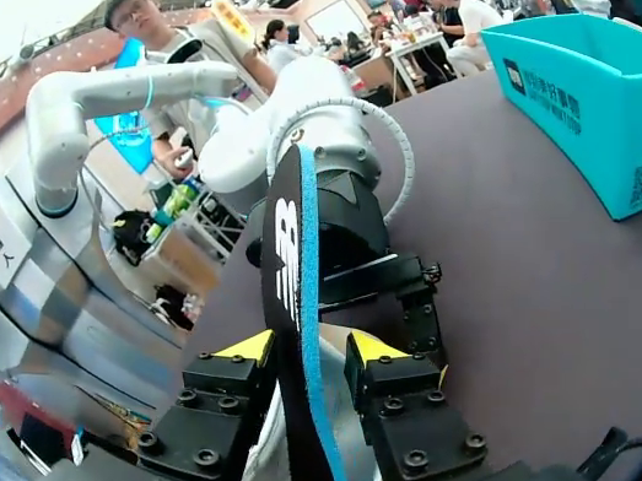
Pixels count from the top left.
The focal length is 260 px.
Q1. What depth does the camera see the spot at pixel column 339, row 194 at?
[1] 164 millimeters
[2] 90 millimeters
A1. [1]

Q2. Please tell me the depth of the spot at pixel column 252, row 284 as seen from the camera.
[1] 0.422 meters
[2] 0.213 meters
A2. [1]

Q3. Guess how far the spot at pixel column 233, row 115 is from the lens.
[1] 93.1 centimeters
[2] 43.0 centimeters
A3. [2]

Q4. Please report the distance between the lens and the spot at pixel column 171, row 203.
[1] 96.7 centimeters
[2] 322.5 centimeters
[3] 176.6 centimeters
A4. [3]

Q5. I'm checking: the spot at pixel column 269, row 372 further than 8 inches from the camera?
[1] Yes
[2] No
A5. [2]

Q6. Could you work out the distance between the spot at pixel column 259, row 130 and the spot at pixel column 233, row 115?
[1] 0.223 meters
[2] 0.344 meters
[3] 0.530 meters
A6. [1]

